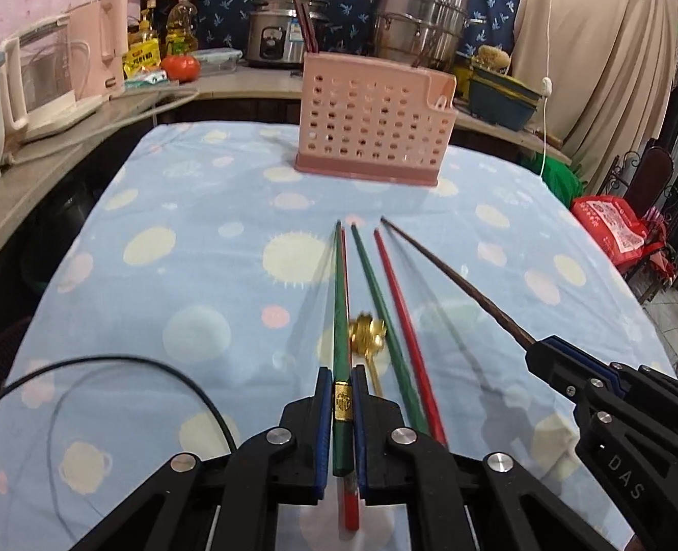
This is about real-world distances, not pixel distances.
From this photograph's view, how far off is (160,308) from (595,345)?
383mm

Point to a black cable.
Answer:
(88,359)

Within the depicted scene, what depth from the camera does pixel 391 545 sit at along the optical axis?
113mm

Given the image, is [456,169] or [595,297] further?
[456,169]

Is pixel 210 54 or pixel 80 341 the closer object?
pixel 80 341

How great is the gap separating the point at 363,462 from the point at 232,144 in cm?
44.3

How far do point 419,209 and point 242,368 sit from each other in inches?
9.92

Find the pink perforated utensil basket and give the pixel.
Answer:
[374, 120]

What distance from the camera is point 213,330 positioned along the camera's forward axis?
19.4cm

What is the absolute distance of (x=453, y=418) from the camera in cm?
17.0

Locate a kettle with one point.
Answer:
(50, 85)

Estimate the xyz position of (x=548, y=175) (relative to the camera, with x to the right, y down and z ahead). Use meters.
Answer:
(0.683, -0.341, 0.825)

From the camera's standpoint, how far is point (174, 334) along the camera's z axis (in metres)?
0.19

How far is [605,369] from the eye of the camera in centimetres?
11.0

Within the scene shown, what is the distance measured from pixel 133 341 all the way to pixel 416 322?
20.1 centimetres

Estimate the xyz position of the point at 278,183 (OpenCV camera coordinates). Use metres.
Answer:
(-0.068, -0.103, 0.337)

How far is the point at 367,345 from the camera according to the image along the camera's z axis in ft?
0.65

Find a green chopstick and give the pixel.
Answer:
[341, 319]

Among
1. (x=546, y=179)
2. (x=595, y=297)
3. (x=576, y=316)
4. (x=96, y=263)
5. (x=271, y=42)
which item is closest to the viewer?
(x=96, y=263)

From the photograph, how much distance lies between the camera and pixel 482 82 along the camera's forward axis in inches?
25.90

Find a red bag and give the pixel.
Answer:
(616, 227)

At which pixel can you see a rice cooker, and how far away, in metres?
(279,33), 0.680 metres

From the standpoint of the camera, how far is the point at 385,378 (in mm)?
187
